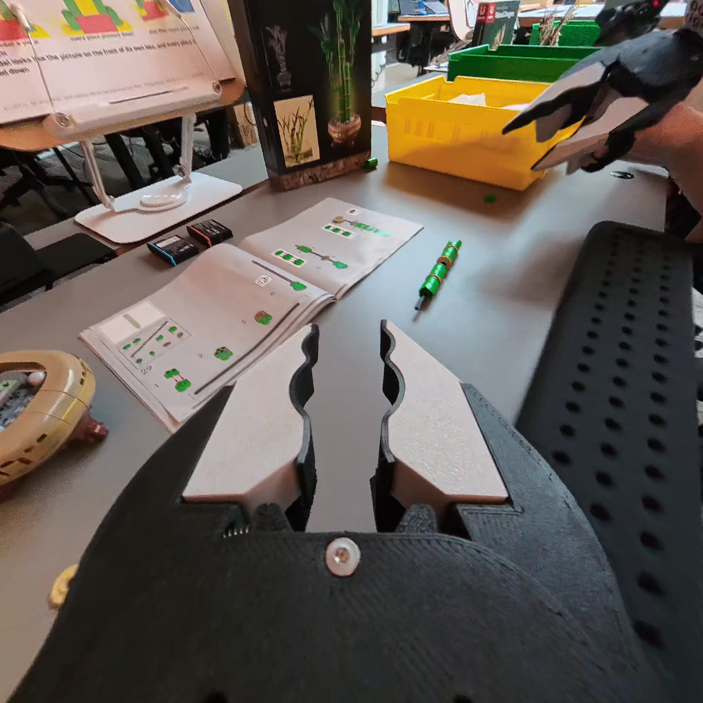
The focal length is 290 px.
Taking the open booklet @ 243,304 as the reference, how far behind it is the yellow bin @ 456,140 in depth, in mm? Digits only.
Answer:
178
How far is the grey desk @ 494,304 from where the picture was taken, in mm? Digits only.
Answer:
309
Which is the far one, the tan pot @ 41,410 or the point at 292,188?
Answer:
point at 292,188
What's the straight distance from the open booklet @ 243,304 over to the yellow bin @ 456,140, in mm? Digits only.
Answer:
452
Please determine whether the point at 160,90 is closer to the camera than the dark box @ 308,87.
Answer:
yes
